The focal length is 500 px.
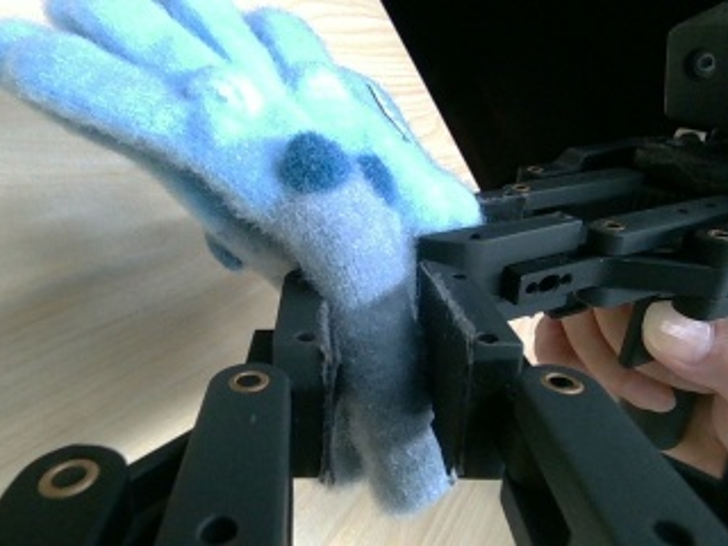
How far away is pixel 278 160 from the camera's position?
90 mm

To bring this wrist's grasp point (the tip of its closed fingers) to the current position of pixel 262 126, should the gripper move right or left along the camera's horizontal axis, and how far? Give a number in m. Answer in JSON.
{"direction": "left", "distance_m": 0.021}

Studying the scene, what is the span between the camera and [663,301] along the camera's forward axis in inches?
5.45

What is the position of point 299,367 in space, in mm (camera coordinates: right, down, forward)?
(-10, 14, 72)

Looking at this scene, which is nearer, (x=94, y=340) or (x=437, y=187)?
(x=437, y=187)

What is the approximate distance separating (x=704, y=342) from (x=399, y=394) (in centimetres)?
9.7

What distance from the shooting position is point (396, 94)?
0.39 m

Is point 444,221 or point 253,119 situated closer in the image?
point 253,119

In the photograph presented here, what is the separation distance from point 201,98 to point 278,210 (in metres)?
0.02

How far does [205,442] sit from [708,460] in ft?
0.64

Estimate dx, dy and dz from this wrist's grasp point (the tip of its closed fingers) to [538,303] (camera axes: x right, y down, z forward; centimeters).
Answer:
(3.9, 0.0, 0.6)

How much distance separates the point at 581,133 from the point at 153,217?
1.463 feet

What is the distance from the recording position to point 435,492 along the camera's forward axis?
3.44 inches

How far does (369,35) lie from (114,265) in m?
0.31

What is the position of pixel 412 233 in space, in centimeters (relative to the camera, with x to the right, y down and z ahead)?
(1.0, -0.8, 10.5)

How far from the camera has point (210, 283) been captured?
183 mm

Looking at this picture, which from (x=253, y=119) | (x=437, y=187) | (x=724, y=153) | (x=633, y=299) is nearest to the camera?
(x=253, y=119)

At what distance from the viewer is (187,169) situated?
3.40 inches

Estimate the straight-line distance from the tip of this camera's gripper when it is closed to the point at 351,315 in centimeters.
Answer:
2.3

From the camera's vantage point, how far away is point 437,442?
0.09 m

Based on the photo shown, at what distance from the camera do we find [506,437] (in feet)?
0.24

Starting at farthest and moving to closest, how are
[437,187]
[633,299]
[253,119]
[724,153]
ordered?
[724,153] > [633,299] > [437,187] > [253,119]

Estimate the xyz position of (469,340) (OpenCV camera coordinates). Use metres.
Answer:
(0.015, 0.010, 0.072)

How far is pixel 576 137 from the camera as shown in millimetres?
496

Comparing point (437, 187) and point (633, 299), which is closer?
point (437, 187)

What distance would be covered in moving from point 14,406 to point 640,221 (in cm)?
16.5

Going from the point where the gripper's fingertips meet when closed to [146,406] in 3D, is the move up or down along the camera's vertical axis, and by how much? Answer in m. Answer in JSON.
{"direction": "down", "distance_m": 0.033}
